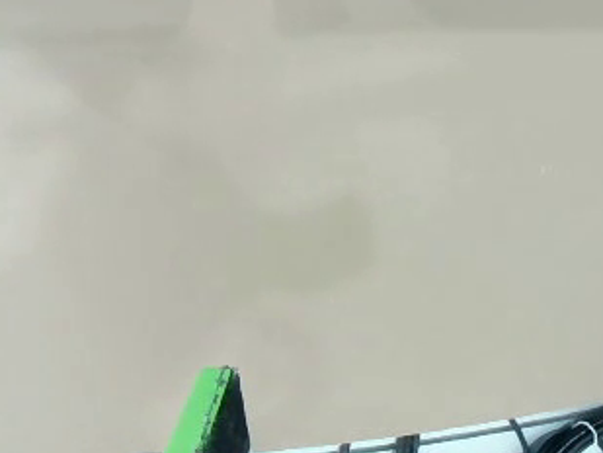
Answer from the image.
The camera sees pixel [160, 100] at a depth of 0.33 metres.
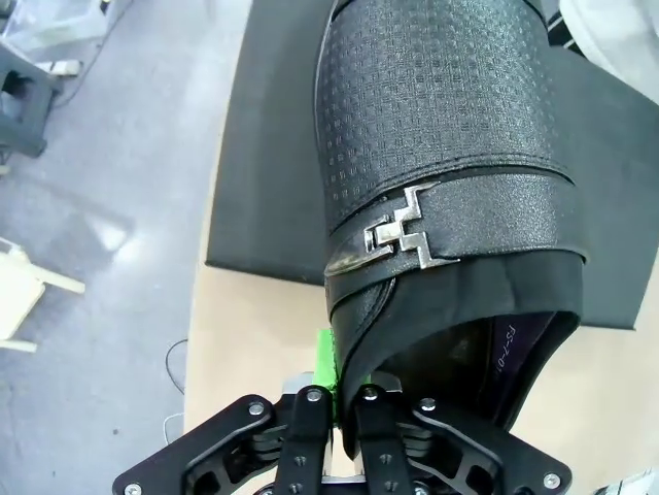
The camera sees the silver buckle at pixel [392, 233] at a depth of 0.09 metres.
